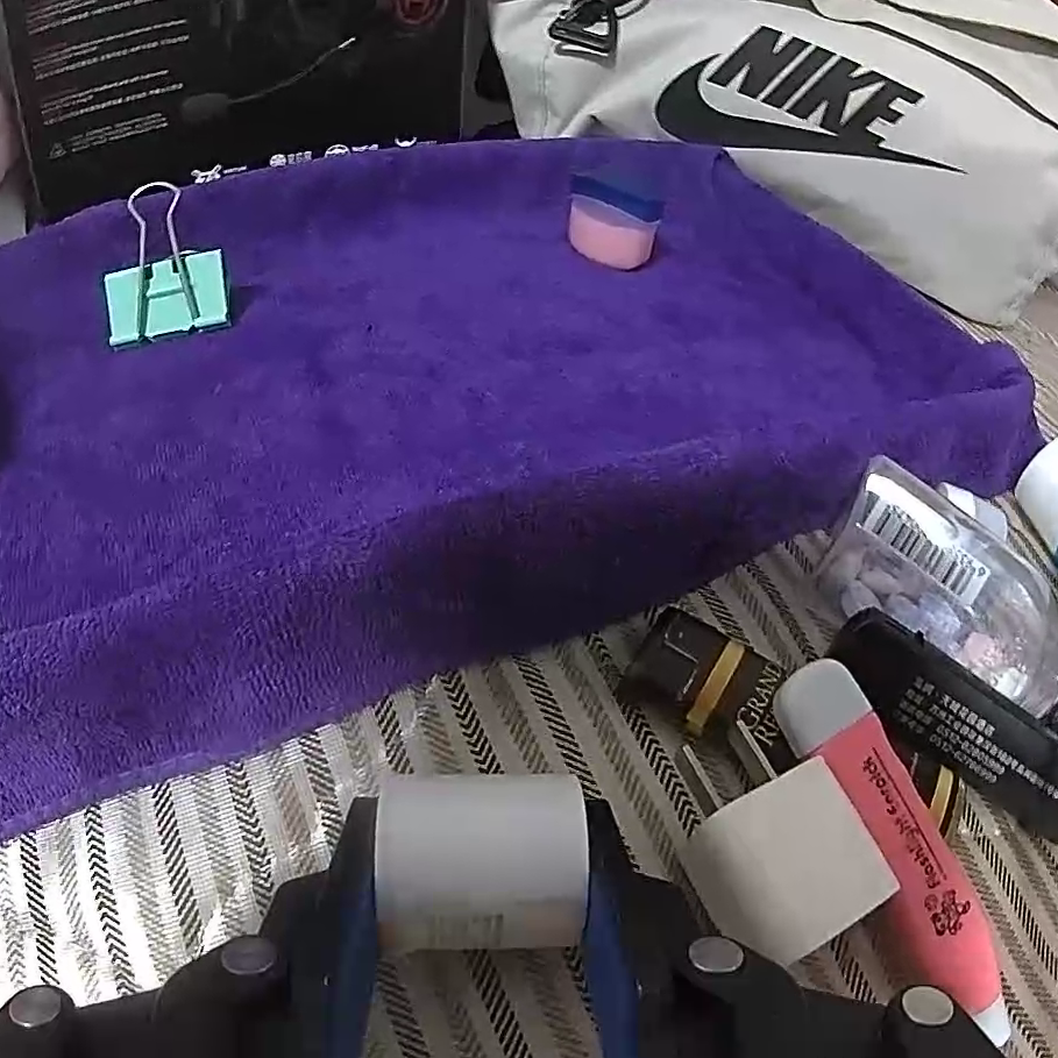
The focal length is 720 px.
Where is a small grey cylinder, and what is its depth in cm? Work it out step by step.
Location: (481, 861)
Endpoints: (374, 866), (588, 857)
Span in the image = √((588 − 374)² + (866 − 857)²) = 214 px
True span ≈ 3.0 cm
Distance from the camera = focal length × true span ÷ span in the image = 720 × 3.0 ÷ 214 = 10.1 cm
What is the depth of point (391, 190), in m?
0.240
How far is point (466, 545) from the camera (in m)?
0.120
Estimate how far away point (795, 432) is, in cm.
13.8
